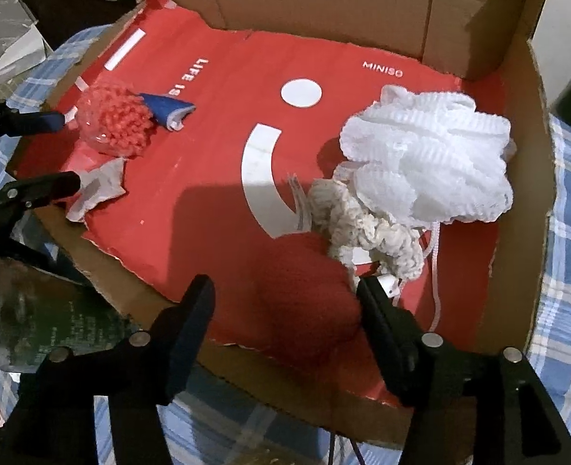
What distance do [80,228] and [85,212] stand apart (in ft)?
0.04

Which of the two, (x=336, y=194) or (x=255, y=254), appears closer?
(x=336, y=194)

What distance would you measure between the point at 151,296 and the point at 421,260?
144 mm

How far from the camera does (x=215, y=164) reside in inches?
7.74

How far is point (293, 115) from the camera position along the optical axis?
20.3 cm

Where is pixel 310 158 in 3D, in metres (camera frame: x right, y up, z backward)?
(0.016, 0.049, -0.188)

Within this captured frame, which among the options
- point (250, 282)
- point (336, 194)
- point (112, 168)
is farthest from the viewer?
point (112, 168)

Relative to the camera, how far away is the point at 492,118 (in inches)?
4.03

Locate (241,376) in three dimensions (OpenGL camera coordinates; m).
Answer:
(-0.019, -0.063, -0.115)

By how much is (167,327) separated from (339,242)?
0.08 meters

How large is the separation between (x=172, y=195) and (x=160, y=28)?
0.679ft

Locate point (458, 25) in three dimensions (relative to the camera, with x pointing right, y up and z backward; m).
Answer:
(0.134, 0.153, -0.151)

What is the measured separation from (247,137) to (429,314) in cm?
16.6

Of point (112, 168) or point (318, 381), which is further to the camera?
point (112, 168)

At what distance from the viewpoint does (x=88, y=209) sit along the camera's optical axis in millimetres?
182

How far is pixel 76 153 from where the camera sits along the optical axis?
0.708 ft

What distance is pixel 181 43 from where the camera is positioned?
0.25m

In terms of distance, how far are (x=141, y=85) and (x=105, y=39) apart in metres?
0.07

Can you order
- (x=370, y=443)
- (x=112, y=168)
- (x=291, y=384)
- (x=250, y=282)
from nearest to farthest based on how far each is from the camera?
(x=370, y=443) → (x=291, y=384) → (x=250, y=282) → (x=112, y=168)

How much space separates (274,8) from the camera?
0.22 metres

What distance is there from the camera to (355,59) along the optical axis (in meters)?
0.22

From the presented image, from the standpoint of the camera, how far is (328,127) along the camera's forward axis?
0.20m

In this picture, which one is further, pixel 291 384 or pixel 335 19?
pixel 335 19
